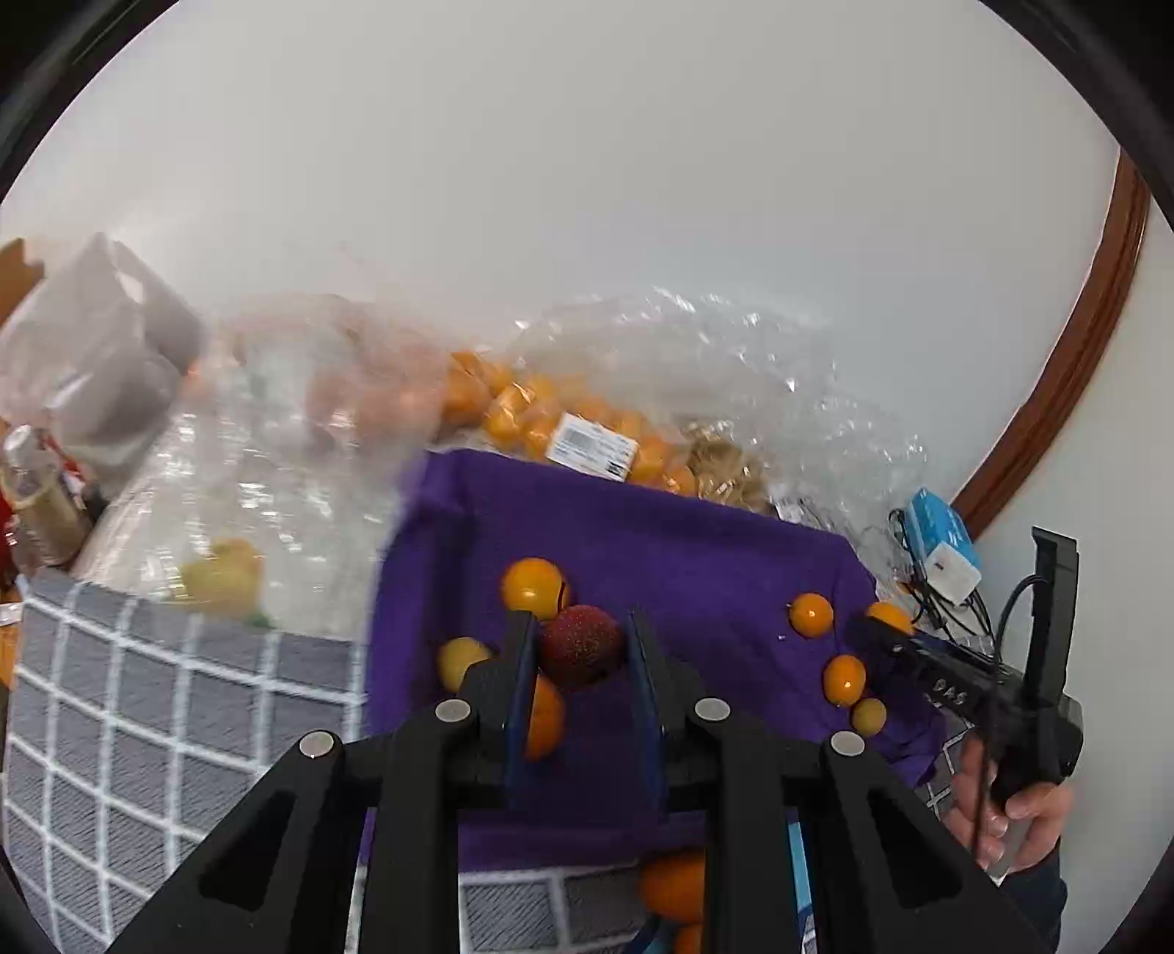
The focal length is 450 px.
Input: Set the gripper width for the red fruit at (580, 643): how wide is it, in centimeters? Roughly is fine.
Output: roughly 2 cm
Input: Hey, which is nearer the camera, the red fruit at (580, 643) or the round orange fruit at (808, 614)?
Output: Closer: the red fruit
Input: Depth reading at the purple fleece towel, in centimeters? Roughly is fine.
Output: 30 cm.
